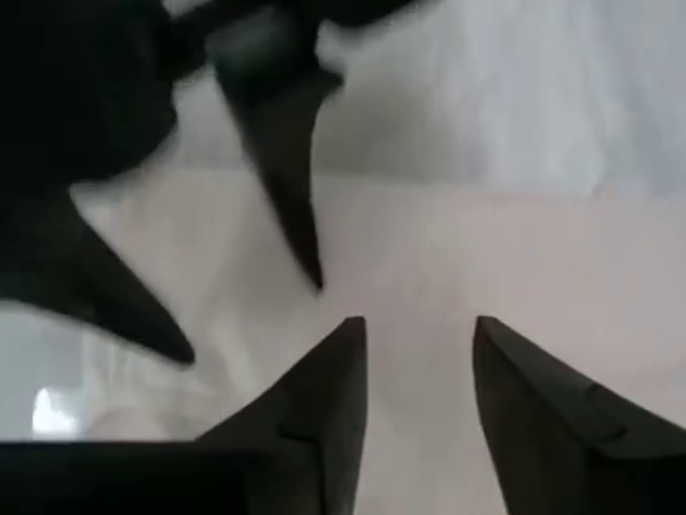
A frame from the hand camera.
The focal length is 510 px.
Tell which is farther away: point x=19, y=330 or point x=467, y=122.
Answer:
Point x=19, y=330
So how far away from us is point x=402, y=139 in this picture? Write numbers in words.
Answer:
Twenty-two centimetres
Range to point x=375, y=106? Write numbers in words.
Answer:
Twenty-two centimetres
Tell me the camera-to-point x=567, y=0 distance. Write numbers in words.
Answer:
Twenty centimetres
